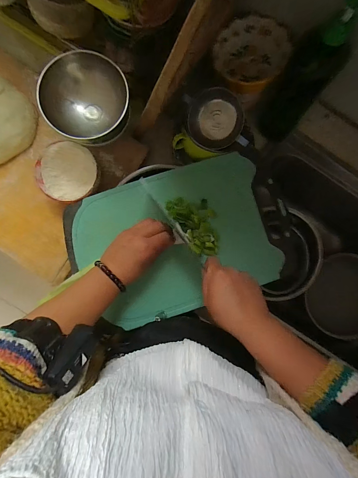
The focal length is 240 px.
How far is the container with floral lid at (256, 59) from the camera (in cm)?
47.7
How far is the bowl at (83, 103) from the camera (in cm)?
41.9
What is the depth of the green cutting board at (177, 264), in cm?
48.1
